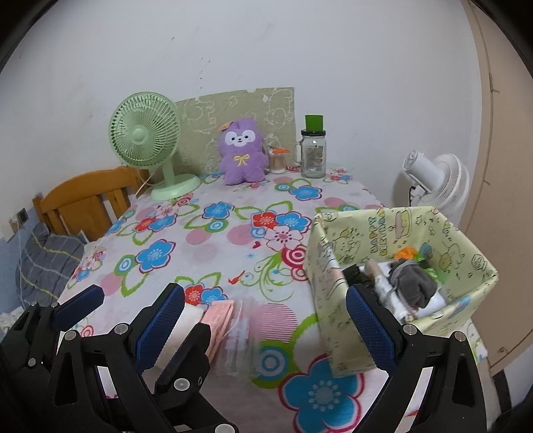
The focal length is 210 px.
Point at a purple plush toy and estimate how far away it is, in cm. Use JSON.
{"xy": [241, 153], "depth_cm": 55.8}
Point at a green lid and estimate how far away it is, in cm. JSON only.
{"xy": [314, 123], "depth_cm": 50.3}
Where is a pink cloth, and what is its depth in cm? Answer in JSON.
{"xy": [219, 316], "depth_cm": 21.3}
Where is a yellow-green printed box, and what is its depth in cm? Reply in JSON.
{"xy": [393, 226], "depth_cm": 23.2}
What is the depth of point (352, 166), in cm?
71.1
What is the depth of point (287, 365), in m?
0.177
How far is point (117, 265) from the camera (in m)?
0.322
